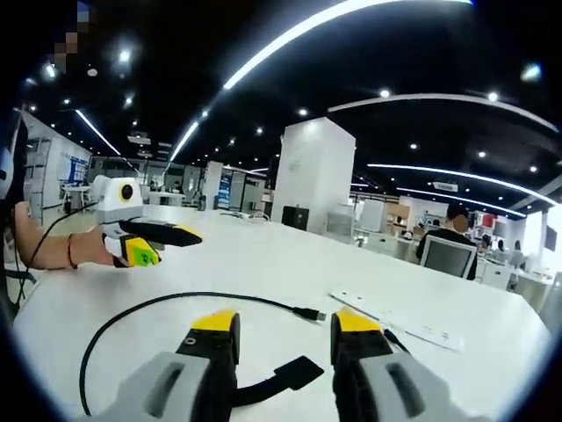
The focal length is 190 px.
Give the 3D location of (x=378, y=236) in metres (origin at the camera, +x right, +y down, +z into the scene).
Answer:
(1.158, 0.159, 2.050)

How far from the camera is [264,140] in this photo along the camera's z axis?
14.861 ft

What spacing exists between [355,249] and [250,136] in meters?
4.44

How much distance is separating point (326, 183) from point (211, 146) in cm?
404.2

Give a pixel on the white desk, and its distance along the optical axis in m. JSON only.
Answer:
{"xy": [263, 264], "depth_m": 0.471}

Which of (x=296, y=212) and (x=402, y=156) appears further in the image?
(x=402, y=156)

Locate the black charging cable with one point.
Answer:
(129, 310)

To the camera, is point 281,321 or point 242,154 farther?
point 242,154

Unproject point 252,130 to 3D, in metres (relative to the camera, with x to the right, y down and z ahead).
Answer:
(-0.744, -2.264, 4.045)

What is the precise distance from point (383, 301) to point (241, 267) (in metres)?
0.33

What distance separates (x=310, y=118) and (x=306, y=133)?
1.696ft

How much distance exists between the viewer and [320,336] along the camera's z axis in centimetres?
21.4

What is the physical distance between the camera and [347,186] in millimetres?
3290

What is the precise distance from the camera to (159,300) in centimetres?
21.4

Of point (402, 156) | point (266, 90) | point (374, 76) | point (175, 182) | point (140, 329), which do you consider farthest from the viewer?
point (175, 182)

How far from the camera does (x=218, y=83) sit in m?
2.28

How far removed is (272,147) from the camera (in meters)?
4.87

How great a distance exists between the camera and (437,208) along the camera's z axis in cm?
447.4

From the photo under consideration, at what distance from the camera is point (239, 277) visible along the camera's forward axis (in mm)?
366
